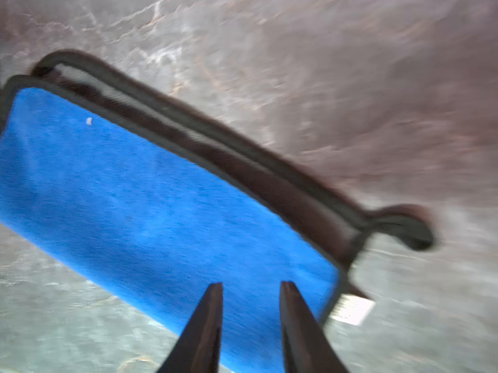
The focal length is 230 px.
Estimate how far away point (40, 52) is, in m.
0.18
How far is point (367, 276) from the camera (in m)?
0.16
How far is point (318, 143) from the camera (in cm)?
15.1
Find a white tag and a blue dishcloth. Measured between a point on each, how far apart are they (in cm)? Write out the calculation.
White tag: pixel (352, 309), depth ≈ 16.3 cm
Blue dishcloth: pixel (146, 193), depth ≈ 17.0 cm
Offset in the image plane ≈ 17.0 cm
Depth offset = 17.0 - 16.3 = 0.7 cm
Distance = sqrt(offset in the image plane^2 + depth offset^2) = sqrt(17.0^2 + 0.7^2) = 17.0 cm
